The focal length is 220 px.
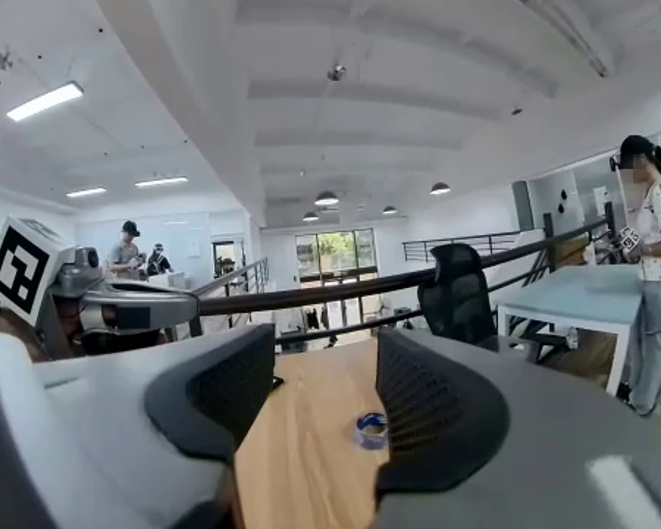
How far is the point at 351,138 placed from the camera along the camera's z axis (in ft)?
14.88

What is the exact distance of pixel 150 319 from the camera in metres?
0.15

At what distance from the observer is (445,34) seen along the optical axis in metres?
1.71

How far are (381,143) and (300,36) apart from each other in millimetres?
3366

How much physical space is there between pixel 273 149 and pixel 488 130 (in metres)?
5.55

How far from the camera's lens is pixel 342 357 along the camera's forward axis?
942 millimetres

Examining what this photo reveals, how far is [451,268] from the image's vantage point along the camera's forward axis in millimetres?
974

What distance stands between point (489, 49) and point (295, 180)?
582.0 cm

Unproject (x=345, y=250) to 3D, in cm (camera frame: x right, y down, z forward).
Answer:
(61.4, -54.5, 880.6)

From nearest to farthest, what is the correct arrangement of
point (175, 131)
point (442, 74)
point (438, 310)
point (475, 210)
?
point (438, 310), point (442, 74), point (175, 131), point (475, 210)

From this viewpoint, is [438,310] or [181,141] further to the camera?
[181,141]

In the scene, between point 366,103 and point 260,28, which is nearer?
point 260,28

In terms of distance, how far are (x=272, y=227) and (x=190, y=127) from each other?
7.00 meters

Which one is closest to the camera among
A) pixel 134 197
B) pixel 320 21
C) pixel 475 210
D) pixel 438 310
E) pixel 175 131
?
pixel 438 310

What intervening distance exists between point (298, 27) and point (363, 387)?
3.07 metres

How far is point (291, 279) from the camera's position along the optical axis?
337.43 inches

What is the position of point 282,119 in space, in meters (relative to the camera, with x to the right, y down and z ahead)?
(-0.921, -2.733, 3.602)

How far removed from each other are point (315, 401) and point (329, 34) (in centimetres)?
330.3

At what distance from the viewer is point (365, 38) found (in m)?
1.79

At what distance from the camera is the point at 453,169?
5874 millimetres

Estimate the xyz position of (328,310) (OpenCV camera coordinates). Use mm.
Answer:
(-89, 1951, 9400)

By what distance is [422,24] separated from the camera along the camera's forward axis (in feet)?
5.22
